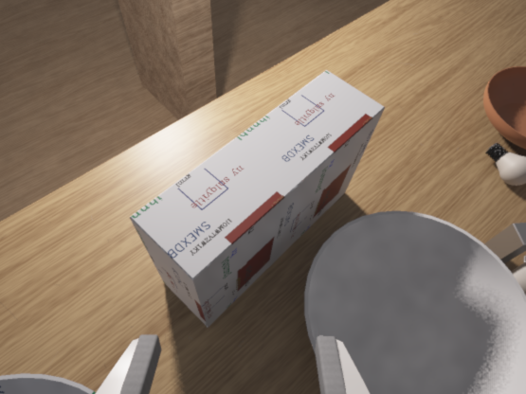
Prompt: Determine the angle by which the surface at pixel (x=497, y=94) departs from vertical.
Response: approx. 55°

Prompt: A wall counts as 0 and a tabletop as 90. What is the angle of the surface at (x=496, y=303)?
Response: approx. 31°

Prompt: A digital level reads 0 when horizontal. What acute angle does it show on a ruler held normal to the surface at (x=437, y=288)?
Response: approx. 58°

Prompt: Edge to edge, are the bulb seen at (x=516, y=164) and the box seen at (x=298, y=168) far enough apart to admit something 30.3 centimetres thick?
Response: no

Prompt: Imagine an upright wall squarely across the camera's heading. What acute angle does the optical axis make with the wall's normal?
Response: approx. 57°

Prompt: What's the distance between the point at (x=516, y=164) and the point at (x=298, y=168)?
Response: approx. 27.9 centimetres

